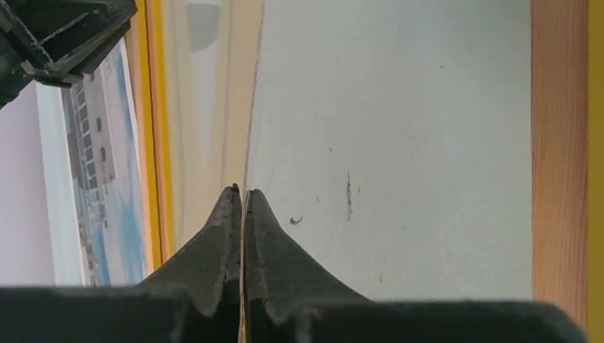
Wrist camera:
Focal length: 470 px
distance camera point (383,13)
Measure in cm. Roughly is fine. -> Approximately 21 centimetres.
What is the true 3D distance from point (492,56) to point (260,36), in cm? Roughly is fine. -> Just about 14 centimetres.
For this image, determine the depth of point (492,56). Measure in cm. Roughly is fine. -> About 17 centimetres.
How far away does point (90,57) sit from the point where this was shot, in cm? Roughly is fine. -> 39 centimetres or so.
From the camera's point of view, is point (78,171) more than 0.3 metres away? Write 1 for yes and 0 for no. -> 1
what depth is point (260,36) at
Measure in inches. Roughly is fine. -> About 11 inches from the camera.
